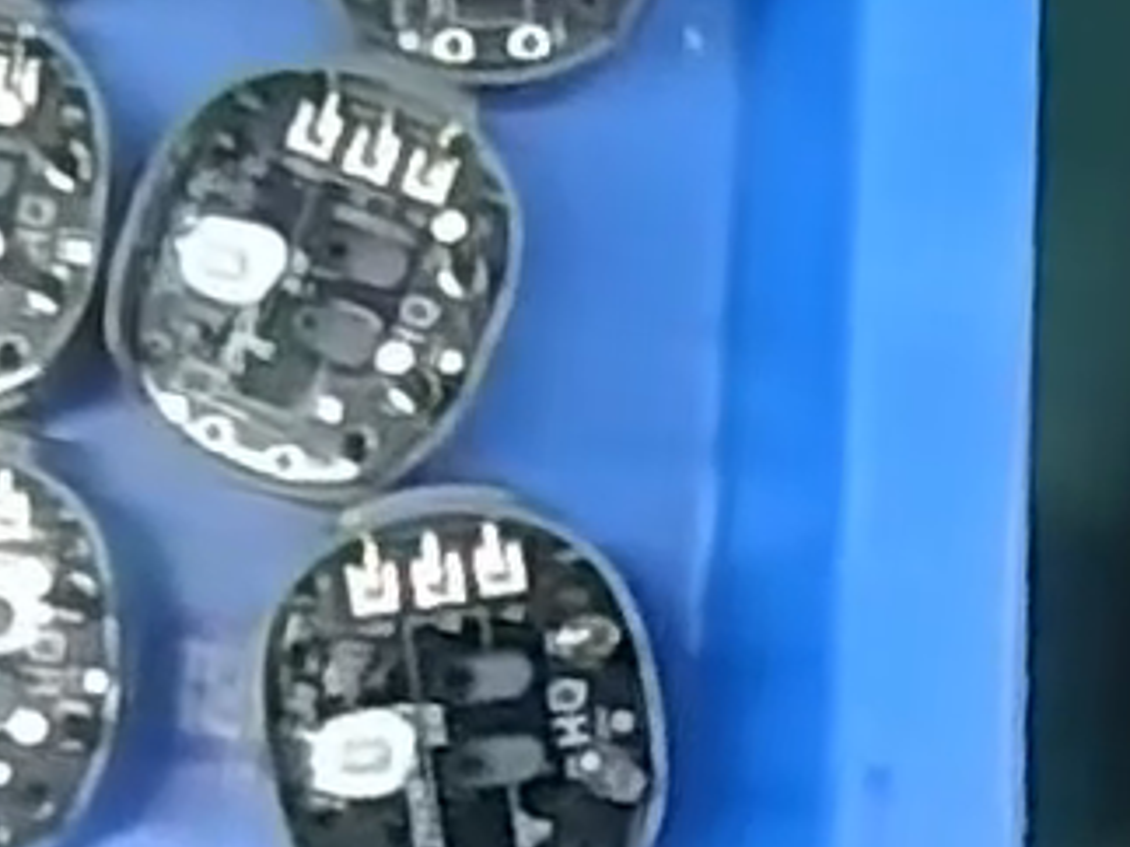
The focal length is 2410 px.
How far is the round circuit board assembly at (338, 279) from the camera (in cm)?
15.6
